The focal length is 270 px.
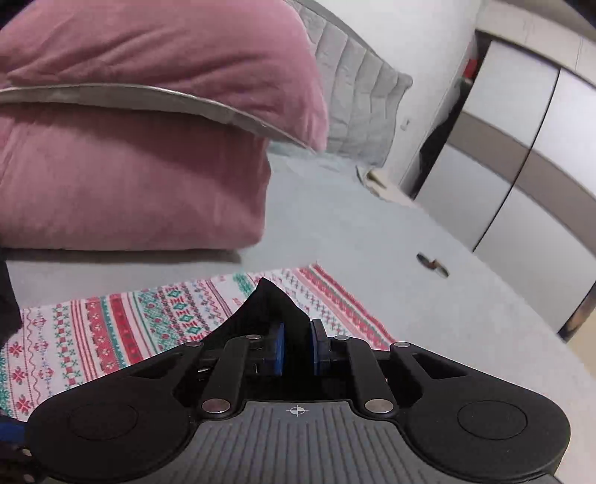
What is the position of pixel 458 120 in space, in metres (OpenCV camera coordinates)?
(1.108, -0.971, 1.556)

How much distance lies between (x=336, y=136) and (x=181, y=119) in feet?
2.878

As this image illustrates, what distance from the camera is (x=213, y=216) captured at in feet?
0.870

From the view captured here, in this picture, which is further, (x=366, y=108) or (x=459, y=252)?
(x=366, y=108)

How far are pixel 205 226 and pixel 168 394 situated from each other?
0.231 m

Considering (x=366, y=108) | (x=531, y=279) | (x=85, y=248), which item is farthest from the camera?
(x=531, y=279)

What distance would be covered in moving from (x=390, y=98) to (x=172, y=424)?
1.329 metres

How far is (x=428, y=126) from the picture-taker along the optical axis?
1478 millimetres

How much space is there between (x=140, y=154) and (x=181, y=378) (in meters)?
0.214

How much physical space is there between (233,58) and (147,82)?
69 mm

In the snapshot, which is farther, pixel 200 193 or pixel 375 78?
pixel 375 78

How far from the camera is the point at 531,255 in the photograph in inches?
48.63

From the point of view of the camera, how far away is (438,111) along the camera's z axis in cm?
145.2

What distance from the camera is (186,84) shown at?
0.169 m

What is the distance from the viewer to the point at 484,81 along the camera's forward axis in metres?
1.346

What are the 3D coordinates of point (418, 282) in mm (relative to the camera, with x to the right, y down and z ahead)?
(221, 42, 493)

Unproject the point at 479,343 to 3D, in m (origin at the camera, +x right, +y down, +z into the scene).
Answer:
(0.315, 0.148, 0.404)

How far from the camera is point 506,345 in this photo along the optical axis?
1.445 feet

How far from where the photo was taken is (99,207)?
203 mm

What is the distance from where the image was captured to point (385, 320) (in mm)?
352

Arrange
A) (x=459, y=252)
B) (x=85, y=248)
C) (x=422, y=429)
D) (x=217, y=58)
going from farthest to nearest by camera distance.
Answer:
(x=459, y=252) → (x=85, y=248) → (x=217, y=58) → (x=422, y=429)

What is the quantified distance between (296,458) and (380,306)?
0.355 m
